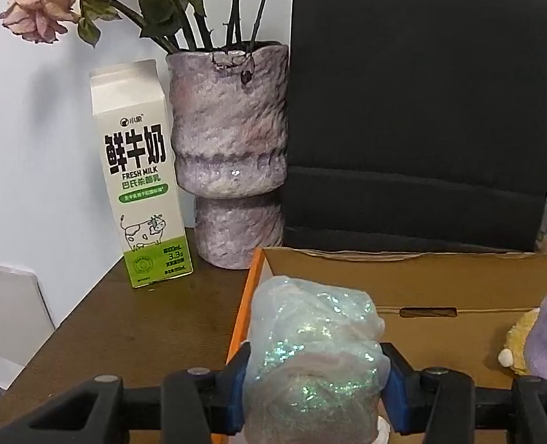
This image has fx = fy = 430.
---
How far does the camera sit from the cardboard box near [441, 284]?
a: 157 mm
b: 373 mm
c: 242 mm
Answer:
b
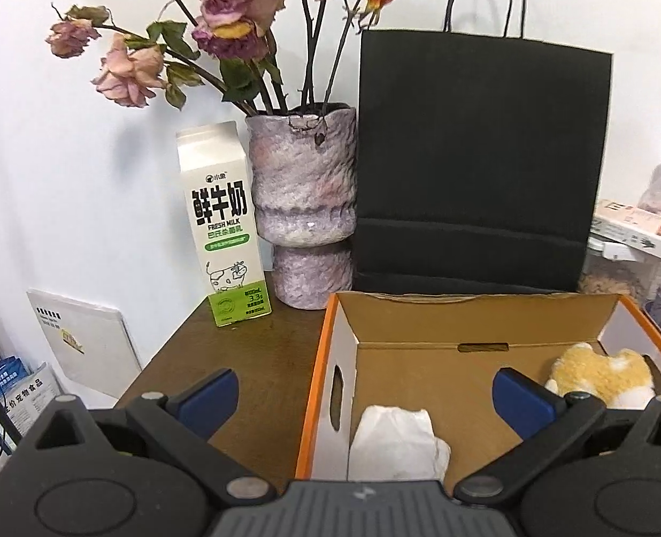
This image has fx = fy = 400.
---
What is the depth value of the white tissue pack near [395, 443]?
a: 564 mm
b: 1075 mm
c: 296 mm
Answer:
c
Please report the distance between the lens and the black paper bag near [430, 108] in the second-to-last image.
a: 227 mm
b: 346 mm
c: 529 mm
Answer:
b
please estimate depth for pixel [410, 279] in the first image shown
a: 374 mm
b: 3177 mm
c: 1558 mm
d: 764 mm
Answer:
a
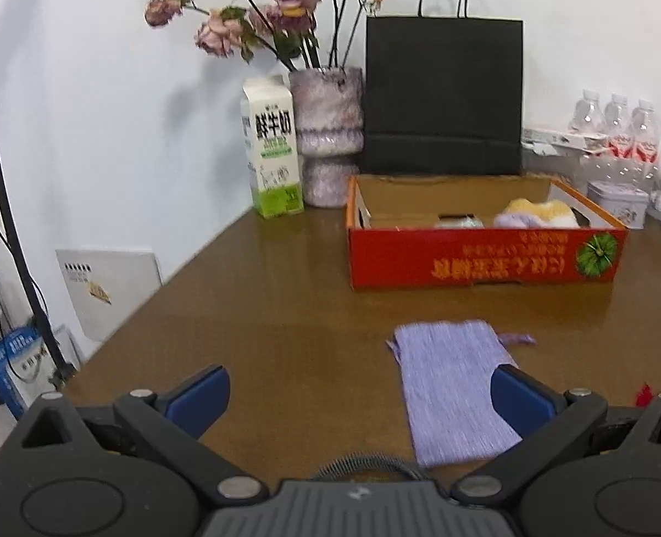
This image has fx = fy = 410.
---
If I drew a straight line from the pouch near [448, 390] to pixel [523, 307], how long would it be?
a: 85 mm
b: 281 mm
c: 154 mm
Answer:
c
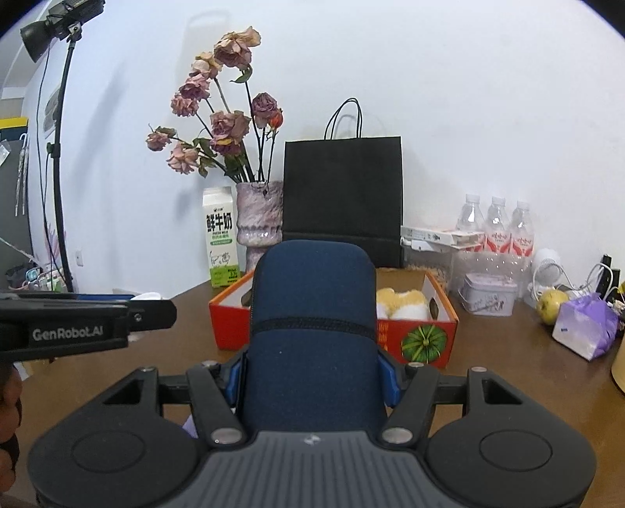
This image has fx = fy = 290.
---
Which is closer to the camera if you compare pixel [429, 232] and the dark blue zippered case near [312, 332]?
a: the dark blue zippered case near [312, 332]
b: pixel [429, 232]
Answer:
a
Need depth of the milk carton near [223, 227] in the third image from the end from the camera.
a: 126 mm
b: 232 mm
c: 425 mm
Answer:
c
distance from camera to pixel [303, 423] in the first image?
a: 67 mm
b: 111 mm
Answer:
b
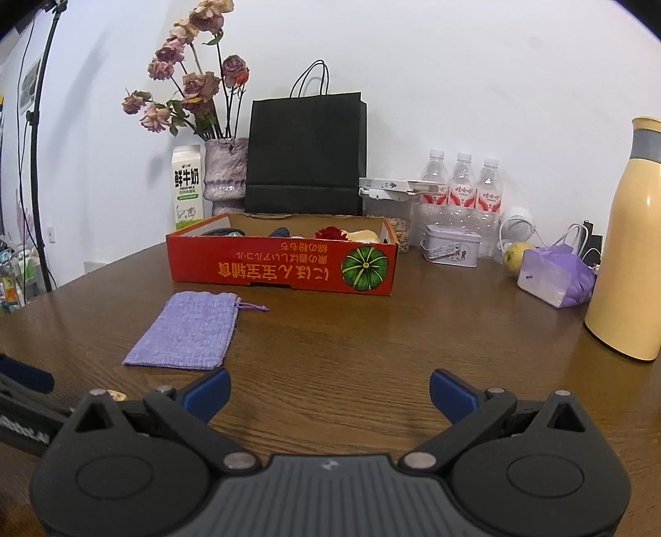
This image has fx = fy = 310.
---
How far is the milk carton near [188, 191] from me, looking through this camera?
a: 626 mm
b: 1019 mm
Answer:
a
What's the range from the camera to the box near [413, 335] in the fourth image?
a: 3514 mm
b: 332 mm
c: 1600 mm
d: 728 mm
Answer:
b
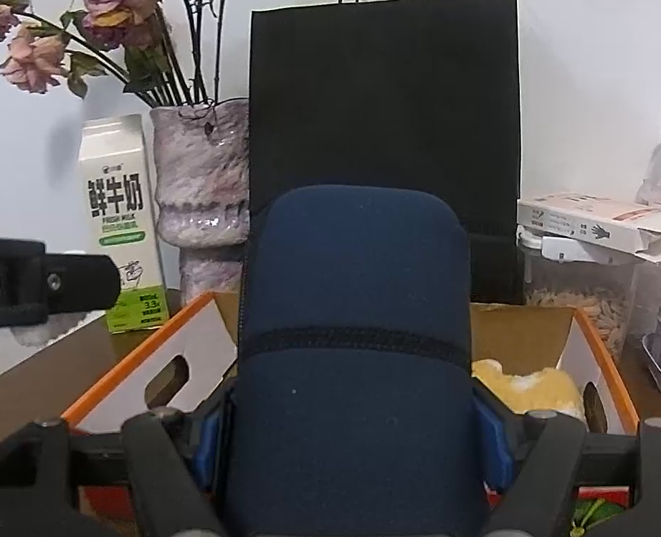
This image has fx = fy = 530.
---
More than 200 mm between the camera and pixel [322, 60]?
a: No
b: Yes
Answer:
b
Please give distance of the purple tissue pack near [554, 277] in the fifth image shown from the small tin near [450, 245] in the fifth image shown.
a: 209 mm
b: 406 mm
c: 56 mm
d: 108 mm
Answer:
a
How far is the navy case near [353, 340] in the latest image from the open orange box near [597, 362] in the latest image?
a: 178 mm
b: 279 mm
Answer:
b
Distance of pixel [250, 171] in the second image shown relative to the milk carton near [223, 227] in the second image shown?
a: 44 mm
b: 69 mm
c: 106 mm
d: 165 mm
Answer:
b
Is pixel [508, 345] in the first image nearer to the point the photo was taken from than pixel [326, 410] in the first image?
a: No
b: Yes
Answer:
a
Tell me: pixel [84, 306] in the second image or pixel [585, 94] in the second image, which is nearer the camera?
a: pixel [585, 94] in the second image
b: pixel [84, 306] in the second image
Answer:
a
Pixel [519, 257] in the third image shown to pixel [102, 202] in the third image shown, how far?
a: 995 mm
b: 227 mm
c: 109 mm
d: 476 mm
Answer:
a
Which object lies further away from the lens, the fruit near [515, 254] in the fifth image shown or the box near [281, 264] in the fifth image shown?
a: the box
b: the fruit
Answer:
b
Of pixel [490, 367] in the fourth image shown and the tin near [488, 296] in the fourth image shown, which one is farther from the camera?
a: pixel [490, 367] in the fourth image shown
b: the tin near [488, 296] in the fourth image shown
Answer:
b
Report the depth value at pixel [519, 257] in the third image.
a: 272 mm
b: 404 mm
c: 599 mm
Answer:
b
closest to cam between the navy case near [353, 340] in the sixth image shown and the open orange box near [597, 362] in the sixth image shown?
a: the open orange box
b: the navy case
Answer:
b
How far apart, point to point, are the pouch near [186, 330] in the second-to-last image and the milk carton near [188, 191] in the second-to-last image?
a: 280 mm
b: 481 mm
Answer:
b
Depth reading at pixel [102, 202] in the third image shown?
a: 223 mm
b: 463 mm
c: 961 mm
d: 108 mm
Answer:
c
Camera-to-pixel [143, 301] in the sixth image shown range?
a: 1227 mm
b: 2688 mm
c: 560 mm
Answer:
c
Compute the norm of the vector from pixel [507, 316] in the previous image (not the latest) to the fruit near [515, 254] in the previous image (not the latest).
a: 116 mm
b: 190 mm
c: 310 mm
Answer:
b
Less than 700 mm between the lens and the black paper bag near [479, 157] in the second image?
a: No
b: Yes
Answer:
b
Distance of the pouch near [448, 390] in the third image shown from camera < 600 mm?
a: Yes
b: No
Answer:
a
